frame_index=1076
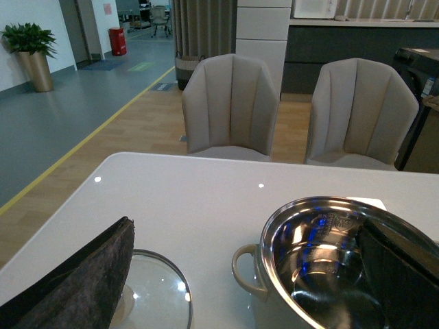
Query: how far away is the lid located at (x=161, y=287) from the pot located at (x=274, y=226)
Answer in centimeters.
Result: 22 cm
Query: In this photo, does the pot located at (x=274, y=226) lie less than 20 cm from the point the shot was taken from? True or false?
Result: False
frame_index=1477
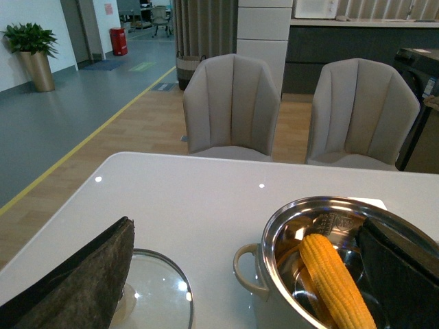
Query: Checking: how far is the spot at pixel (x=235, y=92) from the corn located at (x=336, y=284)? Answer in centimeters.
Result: 115 cm
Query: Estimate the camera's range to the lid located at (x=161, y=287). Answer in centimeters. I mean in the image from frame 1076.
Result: 46 cm
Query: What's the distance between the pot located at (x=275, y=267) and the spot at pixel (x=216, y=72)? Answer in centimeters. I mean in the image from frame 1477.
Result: 115 cm
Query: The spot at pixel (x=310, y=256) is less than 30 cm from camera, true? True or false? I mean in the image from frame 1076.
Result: False
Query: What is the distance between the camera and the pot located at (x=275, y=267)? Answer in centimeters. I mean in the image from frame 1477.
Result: 33 cm
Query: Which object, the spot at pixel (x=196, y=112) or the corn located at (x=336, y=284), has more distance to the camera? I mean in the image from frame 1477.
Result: The spot at pixel (x=196, y=112)
